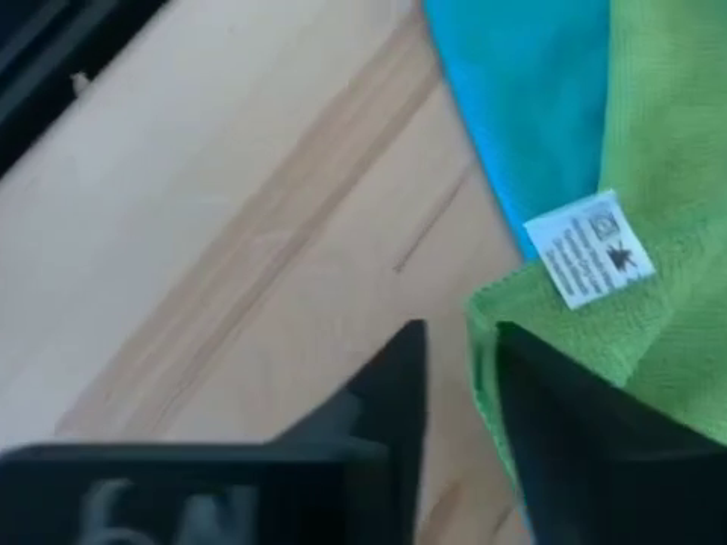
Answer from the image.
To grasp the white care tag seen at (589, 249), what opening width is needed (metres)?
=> Approximately 0.025 metres.
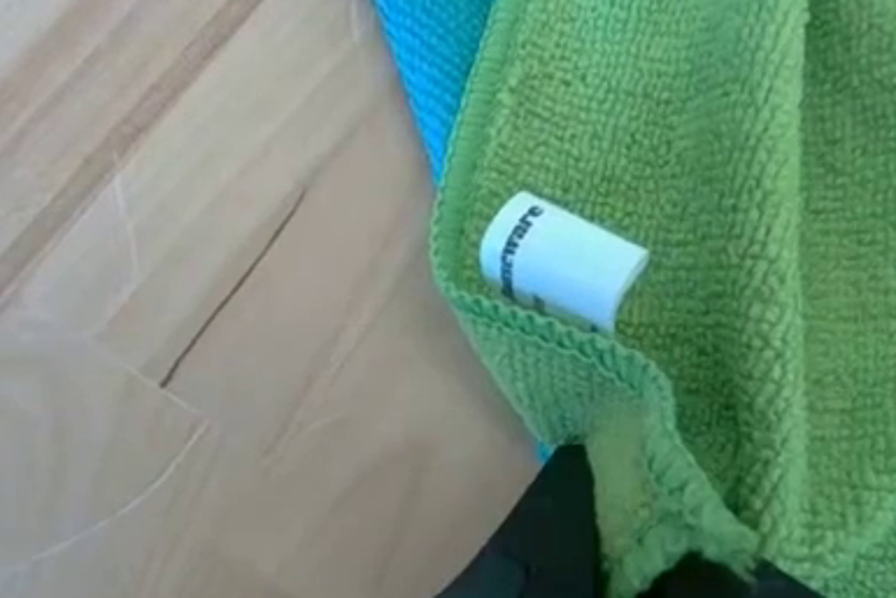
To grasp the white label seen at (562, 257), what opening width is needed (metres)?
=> Approximately 0.015 metres.
